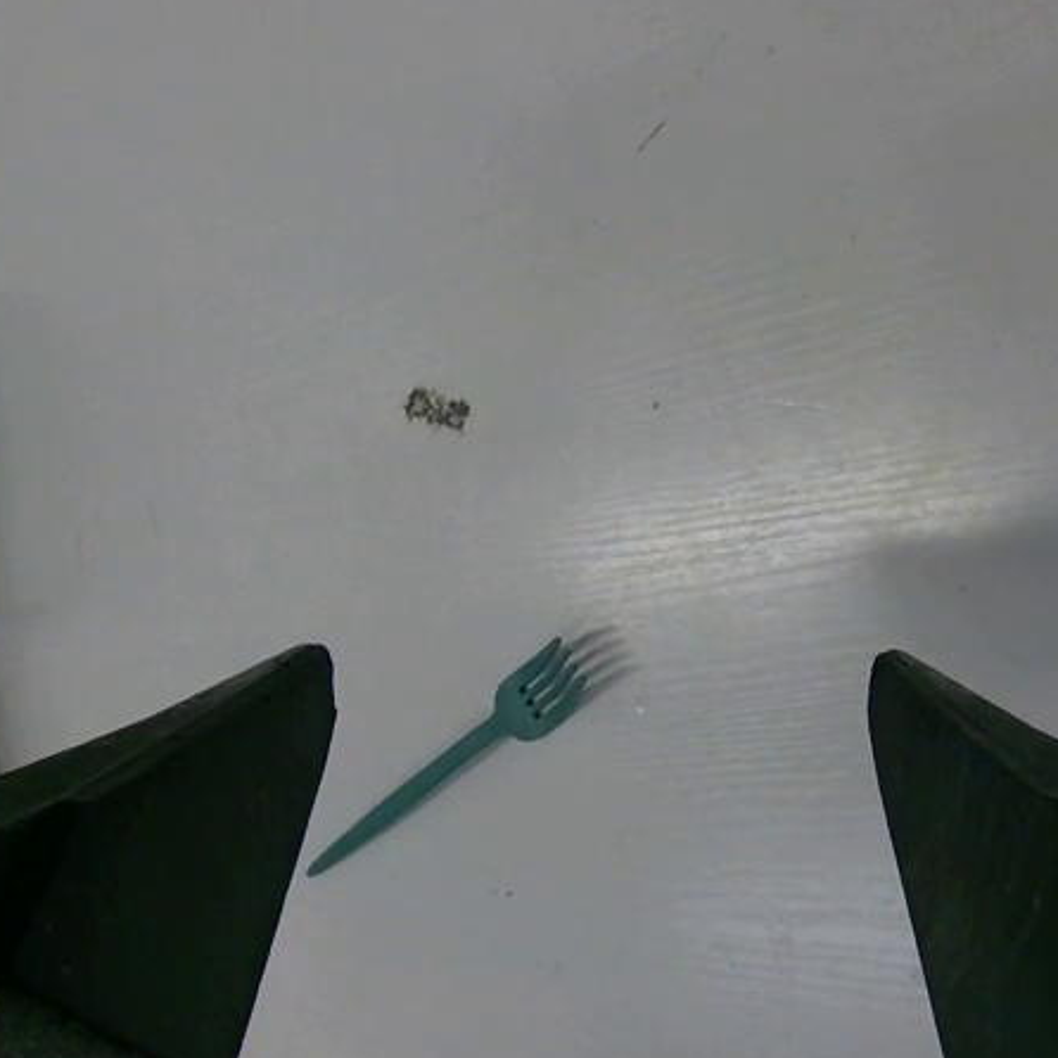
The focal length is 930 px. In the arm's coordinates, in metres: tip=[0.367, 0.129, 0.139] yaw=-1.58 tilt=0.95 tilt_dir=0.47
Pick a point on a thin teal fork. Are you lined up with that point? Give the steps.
Thin teal fork: at (534, 698)
Where the gripper would land if lowered vertically: (856, 598)
Gap right in the image ≈ -0.107 m
Gap up in the image ≈ -0.040 m
Image right, in the arm's axes = (cos(yaw), sin(yaw)) = (cos(-1.58), sin(-1.58)) = (-0.009, -1.000)
Image up, in the arm's axes = (-sin(yaw), cos(yaw)) = (1.000, -0.009)
Move = gap right × image right + gap up × image up = -0.107 × (-0.009, -1.000) + (-0.040) × (1.000, -0.009) = (-0.039, 0.107) m
New position = tip + move = (0.367, 0.129) + (-0.039, 0.107) = (0.328, 0.236) m
Length of the move = √((-0.039)² + 0.107²) = 0.114 m
Lined up (within 0.02 m)? 0.114 ≥ 0.02, so no
